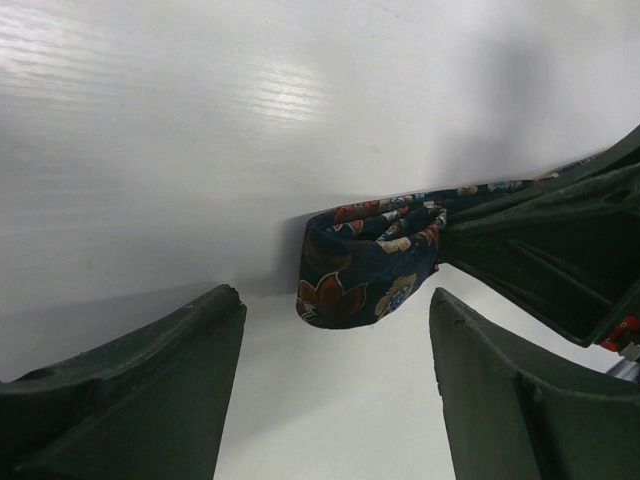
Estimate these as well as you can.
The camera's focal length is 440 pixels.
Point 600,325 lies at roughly 17.2 cm from the camera.
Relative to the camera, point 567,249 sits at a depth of 17.8 cm.
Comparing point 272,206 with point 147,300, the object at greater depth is point 272,206.
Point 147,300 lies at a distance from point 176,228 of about 2.4 cm.
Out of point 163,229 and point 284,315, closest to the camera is point 163,229.
